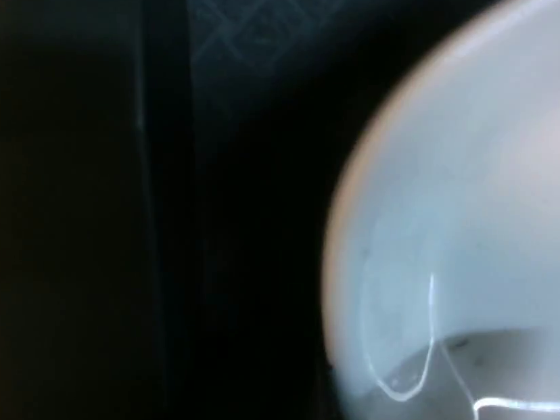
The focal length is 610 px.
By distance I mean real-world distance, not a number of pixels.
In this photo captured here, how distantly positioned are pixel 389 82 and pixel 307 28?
0.020m

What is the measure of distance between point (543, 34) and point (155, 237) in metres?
0.074

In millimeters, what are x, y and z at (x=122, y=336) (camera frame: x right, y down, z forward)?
(-21, 17, 78)

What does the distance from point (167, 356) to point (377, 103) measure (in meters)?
0.062

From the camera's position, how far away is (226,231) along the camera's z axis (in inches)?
4.41

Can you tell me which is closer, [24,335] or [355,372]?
[24,335]

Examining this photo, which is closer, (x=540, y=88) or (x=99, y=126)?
(x=99, y=126)

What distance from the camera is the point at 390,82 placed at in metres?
0.116

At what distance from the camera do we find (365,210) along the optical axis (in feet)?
0.357

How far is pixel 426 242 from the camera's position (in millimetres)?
121

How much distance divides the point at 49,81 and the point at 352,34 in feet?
0.191

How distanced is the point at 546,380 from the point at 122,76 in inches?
4.49

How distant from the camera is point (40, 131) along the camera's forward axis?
6.9 centimetres

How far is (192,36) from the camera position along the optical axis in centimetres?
10.0

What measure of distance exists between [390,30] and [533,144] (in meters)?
0.035

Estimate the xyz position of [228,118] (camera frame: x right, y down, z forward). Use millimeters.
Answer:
(-9, -16, 106)

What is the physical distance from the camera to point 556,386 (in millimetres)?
139

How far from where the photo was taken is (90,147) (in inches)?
2.78

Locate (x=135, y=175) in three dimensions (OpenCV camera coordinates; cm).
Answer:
(-1.7, -0.4, 7.3)

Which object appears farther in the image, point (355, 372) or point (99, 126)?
point (355, 372)

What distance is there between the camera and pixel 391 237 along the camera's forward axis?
115mm
